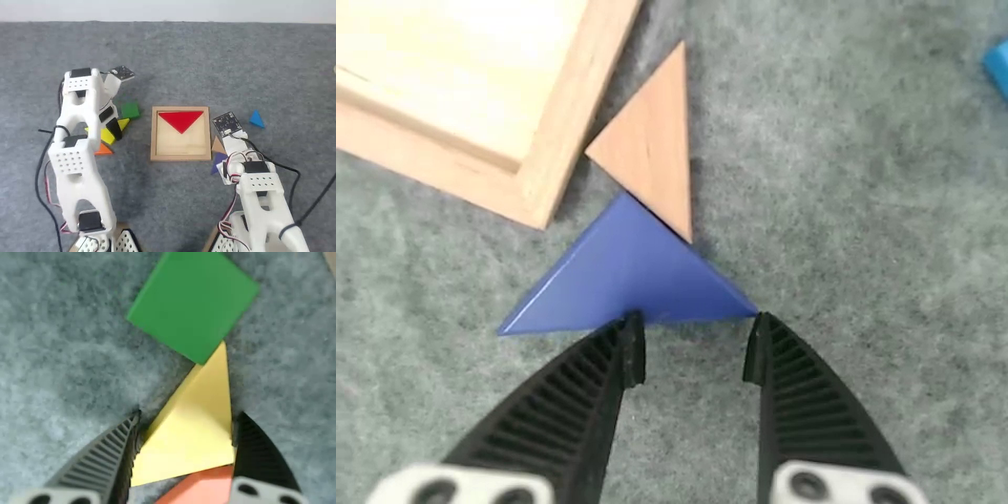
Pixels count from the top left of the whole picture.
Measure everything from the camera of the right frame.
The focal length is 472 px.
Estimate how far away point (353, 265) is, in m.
0.118
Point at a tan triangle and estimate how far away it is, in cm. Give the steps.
Position in the image: (651, 146)
Opposite edges: (588, 146), (688, 142)
Size in the image = √((688 − 588)² + (146 − 142)²) = 100 px
Physical size ≈ 2.3 cm
Depth = focal length × physical size ÷ size in the image = 472 × 2.3 ÷ 100 = 10.9 cm
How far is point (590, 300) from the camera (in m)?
0.115
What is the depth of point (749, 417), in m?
0.134
